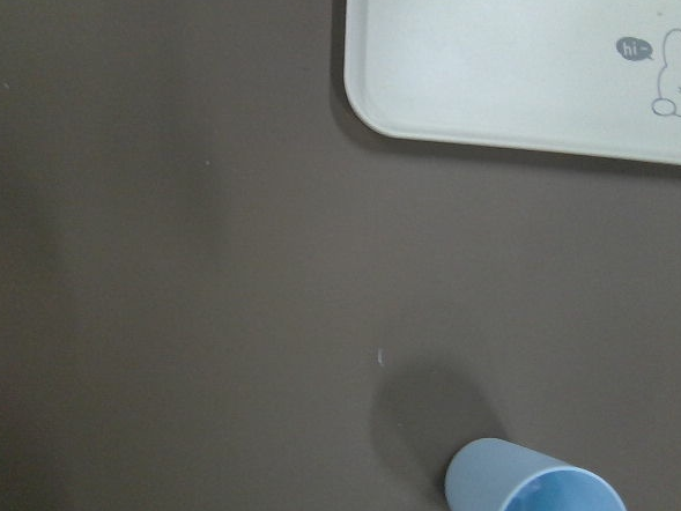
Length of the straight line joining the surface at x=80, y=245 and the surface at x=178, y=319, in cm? 6.9
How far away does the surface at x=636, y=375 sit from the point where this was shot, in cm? 34.9
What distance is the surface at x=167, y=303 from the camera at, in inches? 12.1
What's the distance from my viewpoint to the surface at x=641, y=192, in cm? 35.7
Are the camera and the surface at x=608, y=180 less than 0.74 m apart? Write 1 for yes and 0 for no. 1
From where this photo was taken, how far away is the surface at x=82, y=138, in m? 0.307
